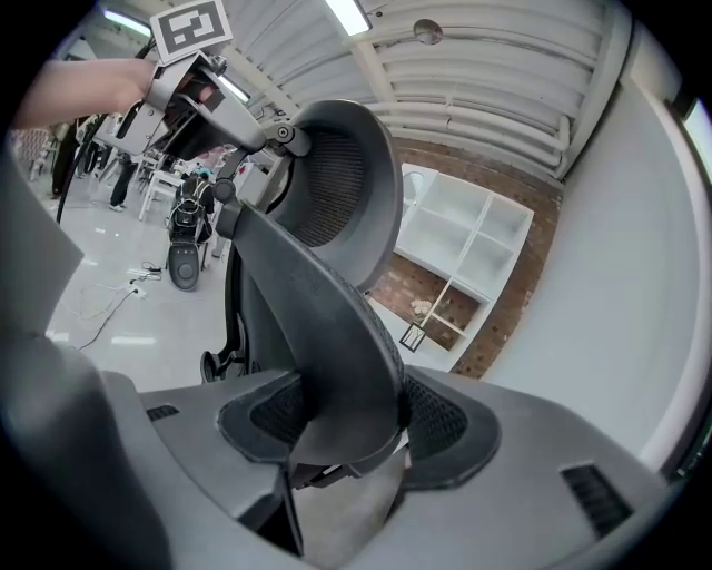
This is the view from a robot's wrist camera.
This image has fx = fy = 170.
How far away from the viewer does the point at <427, 196> sit?
Answer:
109.4 centimeters
How far away from the viewer does the point at <411, 151> sit?
Answer:
149.6 centimeters
How far away from the viewer does the point at <442, 151> sit?
Answer:
134.1 centimeters
How far away from the viewer does the point at <428, 341> sit?
Answer:
117.0 centimeters
